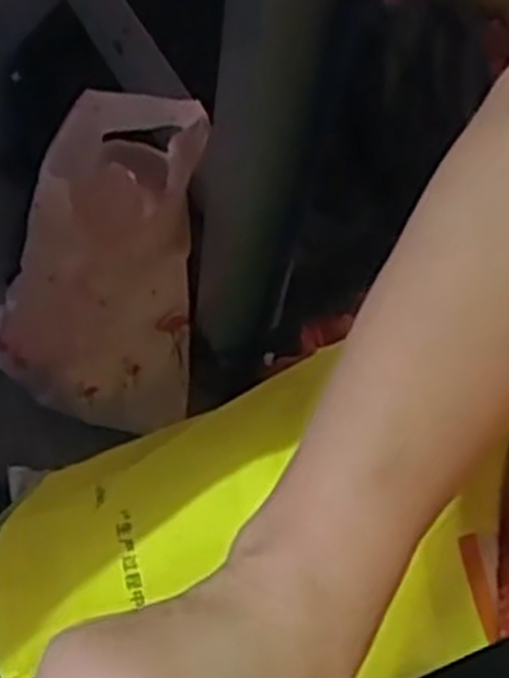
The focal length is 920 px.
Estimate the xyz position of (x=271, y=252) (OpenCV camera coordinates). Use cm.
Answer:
(1.5, -8.6, 93.4)

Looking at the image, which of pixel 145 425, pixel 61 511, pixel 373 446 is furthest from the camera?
pixel 145 425

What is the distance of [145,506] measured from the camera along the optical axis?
0.405m

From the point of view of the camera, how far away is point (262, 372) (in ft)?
3.321

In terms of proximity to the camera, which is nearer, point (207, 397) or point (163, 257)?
point (163, 257)

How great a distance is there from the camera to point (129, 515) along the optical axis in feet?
1.323

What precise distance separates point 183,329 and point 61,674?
0.717 metres

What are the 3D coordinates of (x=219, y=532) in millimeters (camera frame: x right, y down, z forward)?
(-15, 84, 399)

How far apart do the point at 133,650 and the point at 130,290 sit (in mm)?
636

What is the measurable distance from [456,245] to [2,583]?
0.810 ft

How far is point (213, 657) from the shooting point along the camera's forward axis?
0.229 m

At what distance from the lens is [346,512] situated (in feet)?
0.874

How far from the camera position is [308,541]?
0.866 ft

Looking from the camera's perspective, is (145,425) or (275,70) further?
(145,425)

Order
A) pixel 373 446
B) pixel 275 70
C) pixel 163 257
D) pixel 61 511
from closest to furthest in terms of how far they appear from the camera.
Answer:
pixel 373 446, pixel 61 511, pixel 275 70, pixel 163 257

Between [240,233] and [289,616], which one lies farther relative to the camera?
[240,233]

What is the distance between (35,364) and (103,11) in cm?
35.2

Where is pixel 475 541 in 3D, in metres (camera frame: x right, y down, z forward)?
(0.081, 0.075, 0.350)

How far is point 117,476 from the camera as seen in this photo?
16.86 inches

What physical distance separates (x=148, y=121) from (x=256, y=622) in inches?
25.32

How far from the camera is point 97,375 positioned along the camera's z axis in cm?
90.3

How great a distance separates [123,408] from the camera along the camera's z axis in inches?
36.82

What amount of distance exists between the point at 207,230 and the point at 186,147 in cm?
10.1
